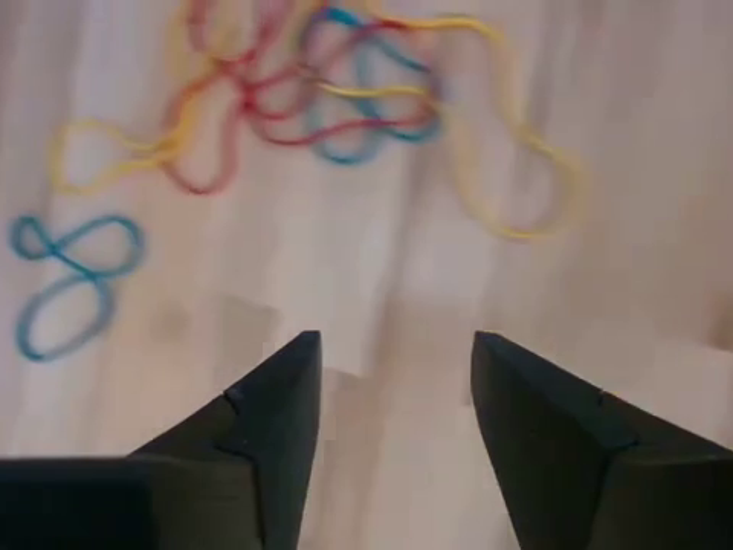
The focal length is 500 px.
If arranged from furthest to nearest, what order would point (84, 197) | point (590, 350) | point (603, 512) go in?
point (84, 197) > point (590, 350) > point (603, 512)

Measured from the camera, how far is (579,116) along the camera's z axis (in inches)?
7.51

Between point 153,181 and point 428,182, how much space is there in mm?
132

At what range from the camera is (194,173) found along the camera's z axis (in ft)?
0.759

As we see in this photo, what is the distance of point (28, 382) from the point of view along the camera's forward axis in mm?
256

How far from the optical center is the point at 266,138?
222 mm

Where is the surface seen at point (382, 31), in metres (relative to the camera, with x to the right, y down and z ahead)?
(0.007, -0.102, 0.209)

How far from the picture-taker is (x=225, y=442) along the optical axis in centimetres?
6.1

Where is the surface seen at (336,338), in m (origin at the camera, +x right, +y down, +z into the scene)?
(-0.013, 0.027, 0.215)

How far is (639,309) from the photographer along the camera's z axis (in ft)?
0.611

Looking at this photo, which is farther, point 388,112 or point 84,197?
point 84,197

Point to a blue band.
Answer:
[71, 286]

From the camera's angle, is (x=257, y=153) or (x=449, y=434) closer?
(x=449, y=434)

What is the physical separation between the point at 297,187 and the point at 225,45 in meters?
0.076

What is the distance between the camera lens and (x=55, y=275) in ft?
0.825

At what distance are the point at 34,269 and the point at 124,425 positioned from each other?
0.311 ft

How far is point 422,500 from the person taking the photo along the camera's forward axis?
206mm

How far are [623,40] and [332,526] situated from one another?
228mm
